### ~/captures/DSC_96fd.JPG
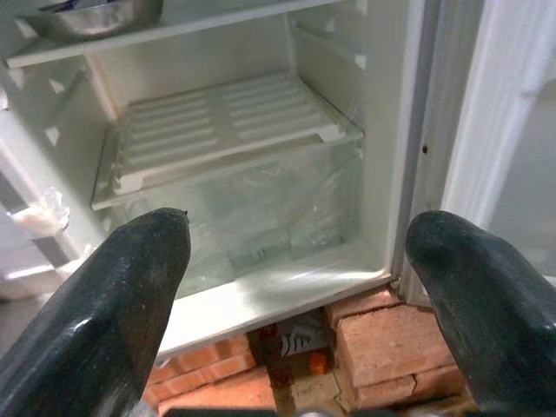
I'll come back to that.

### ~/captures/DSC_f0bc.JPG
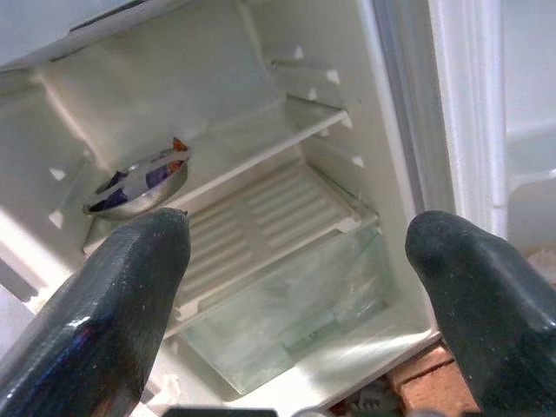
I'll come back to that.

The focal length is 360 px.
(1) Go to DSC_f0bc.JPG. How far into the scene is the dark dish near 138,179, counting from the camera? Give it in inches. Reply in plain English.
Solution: 18.4 in, roughly.
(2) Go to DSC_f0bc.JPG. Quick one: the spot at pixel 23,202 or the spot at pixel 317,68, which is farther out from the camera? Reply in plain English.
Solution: The spot at pixel 317,68 is farther.
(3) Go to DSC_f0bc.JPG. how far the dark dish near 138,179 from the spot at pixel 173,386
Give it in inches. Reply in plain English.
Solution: Somewhere around 11.2 in.
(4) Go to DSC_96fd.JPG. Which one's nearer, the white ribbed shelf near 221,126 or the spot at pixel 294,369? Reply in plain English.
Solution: The white ribbed shelf near 221,126 is closer.
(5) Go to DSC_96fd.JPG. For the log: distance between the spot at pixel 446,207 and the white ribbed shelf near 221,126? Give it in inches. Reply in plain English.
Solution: My estimate is 12.6 in.
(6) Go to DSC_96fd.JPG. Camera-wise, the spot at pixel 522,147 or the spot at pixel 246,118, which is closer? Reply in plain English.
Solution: The spot at pixel 522,147 sits closer.
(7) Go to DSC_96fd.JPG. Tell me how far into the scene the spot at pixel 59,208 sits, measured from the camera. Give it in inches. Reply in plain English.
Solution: The depth is 14.0 in.
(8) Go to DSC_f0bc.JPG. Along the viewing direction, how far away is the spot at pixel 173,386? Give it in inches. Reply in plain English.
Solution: The spot at pixel 173,386 sits about 18.8 in away.
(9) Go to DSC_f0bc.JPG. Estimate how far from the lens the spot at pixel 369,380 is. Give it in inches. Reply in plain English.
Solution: About 24.0 in from the camera.
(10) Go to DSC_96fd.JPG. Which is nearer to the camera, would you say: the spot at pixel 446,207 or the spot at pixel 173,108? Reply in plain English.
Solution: the spot at pixel 446,207
